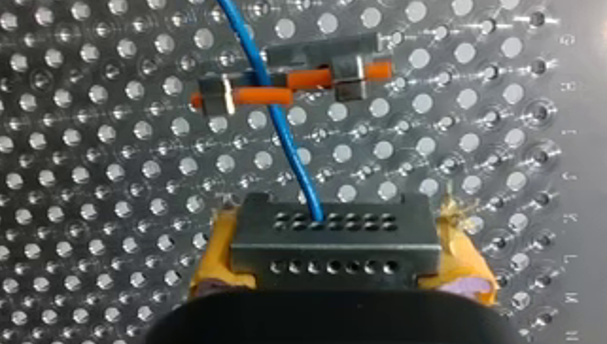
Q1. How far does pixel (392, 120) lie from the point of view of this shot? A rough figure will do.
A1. 27 centimeters

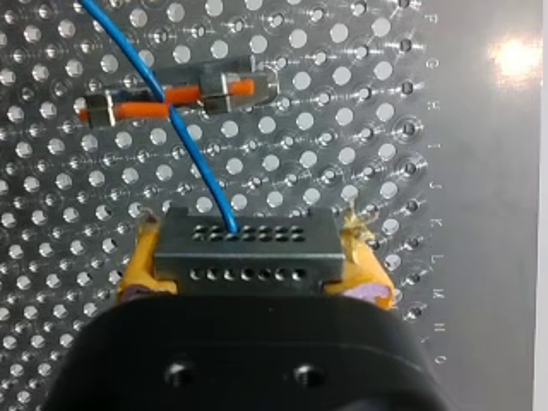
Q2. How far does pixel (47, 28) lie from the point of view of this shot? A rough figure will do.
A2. 27 centimeters

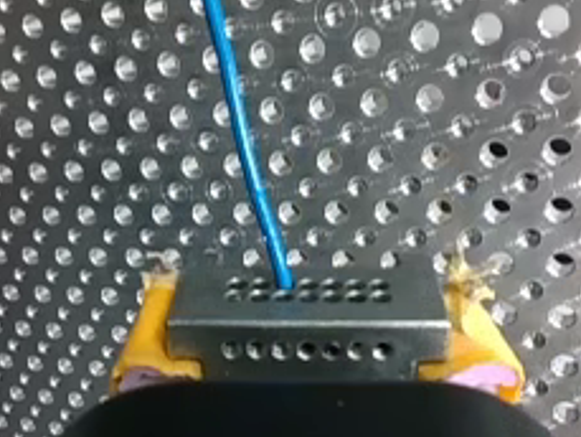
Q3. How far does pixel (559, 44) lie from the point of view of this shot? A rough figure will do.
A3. 24 centimeters

